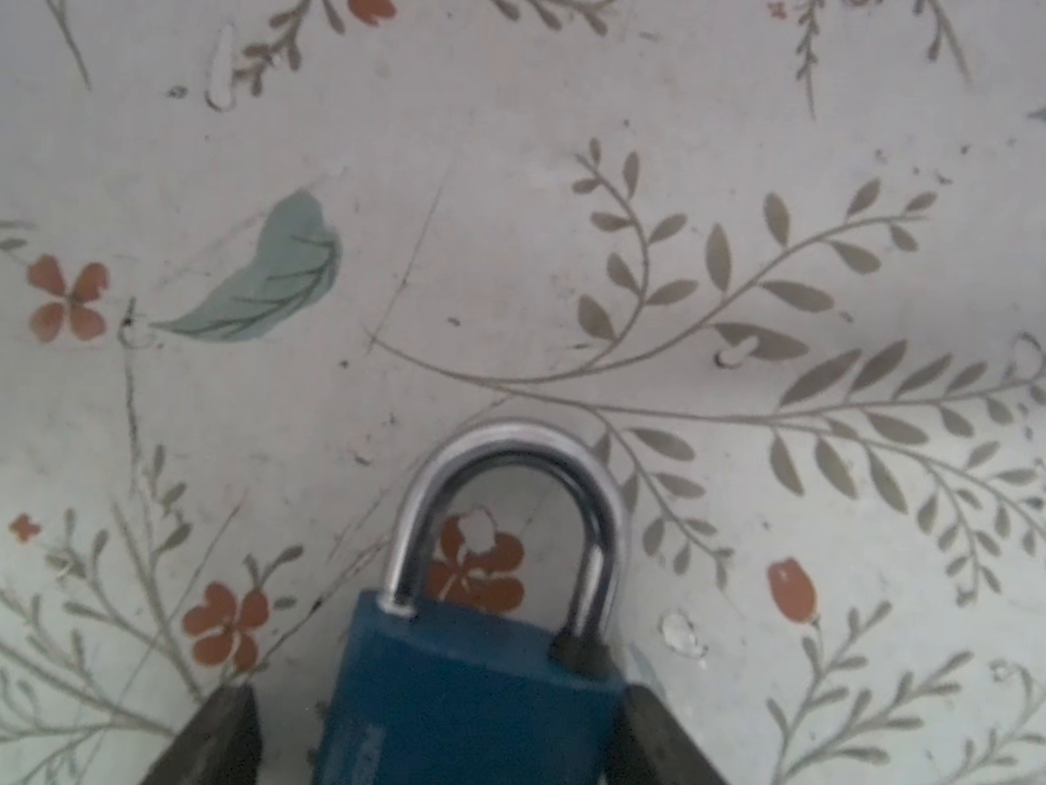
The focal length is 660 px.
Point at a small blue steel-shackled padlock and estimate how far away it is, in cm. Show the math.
Pixel: (470, 725)
Edges: (348, 639), (617, 709)
Size in pixels = √((617 − 348)² + (709 − 639)²) = 278 px
Physical size ≈ 3.5 cm
Depth = focal length × physical size ÷ size in pixels = 660 × 3.5 ÷ 278 = 8.3 cm
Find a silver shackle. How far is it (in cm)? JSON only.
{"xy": [503, 442], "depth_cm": 9.4}
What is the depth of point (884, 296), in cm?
9.5
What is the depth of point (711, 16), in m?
0.093
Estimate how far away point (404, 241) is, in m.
0.094
